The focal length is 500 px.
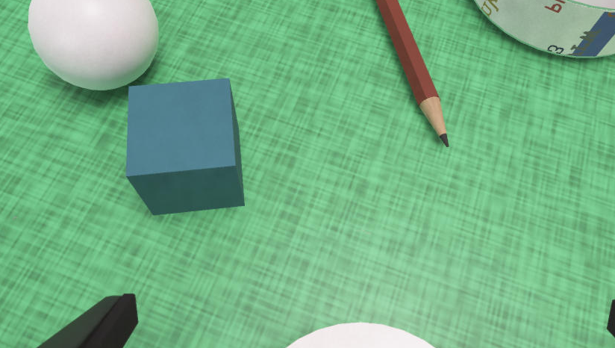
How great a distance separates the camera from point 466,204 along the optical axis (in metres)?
0.178

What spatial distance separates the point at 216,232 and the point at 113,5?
8.1cm

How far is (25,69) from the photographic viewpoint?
198mm

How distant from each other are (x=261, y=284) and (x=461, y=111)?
0.101 meters

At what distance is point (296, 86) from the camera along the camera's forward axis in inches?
7.80

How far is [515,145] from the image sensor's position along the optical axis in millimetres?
189

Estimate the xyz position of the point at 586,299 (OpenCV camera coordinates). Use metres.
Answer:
(0.091, 0.041, 0.165)

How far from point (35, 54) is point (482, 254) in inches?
7.33

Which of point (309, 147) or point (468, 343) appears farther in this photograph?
point (309, 147)

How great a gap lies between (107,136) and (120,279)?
5.5 cm

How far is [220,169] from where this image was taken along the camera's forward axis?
0.486 feet

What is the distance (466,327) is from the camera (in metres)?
0.160

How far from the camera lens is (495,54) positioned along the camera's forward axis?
208 millimetres

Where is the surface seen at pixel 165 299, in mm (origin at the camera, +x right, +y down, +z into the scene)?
(-46, 40, 161)

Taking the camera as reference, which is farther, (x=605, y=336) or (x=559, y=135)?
(x=559, y=135)

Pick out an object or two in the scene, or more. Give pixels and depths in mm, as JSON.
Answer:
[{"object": "pencil", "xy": [413, 63], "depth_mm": 194}, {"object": "ball", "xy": [95, 38], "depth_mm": 162}, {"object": "cube", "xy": [184, 146], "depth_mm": 150}]

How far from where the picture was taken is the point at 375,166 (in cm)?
18.4
